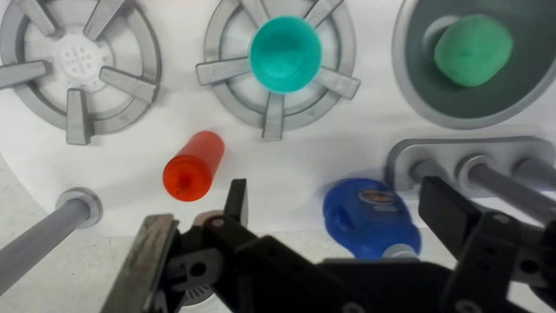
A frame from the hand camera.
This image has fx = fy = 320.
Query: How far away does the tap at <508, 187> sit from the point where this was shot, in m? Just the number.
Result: 0.261
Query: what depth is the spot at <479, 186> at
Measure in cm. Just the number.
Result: 29.7
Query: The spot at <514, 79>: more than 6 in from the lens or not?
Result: Yes.
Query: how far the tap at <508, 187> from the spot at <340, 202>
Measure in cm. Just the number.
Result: 13.6
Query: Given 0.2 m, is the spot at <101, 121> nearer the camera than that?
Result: No.
